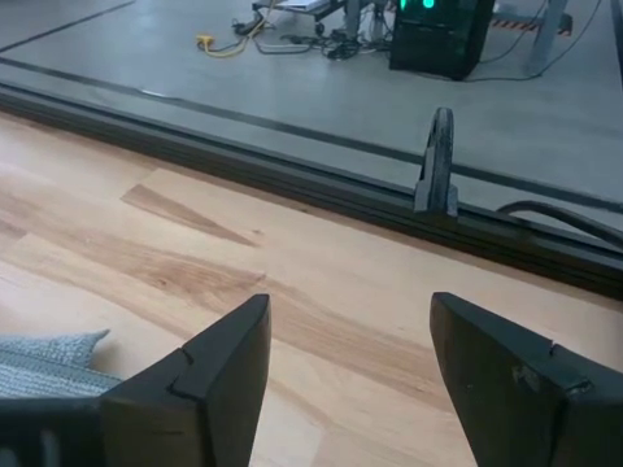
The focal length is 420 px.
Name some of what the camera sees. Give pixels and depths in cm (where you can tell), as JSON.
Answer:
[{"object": "green light", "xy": [428, 3]}, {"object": "striped plank tabletop", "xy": [155, 261], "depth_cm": 23.5}, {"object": "short upright bracket", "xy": [439, 161], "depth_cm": 23.8}, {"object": "dark metal frame rail", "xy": [284, 175], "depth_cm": 27.6}]

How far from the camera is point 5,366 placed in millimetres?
168

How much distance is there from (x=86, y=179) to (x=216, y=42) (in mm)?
2917

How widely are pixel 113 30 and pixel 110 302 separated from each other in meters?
3.48

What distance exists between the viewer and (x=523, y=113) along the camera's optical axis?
6.878 ft

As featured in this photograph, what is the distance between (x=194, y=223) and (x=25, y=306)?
9.7 cm

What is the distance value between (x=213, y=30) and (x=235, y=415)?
11.110 feet

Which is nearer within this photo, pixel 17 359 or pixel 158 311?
pixel 17 359

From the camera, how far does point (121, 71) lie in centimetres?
254.0

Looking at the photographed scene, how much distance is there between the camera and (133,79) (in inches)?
96.90

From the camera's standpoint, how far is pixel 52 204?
271 millimetres

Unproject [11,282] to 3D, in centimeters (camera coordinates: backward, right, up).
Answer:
(-22.3, -16.1, -2.6)

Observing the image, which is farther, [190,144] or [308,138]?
[308,138]

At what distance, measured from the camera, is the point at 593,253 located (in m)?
0.22

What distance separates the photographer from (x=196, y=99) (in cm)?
225.5

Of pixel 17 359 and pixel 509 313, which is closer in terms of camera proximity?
pixel 17 359

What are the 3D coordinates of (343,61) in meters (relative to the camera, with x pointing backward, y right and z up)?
(-2.598, 0.196, 1.058)

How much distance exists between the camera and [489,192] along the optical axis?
5.339 ft
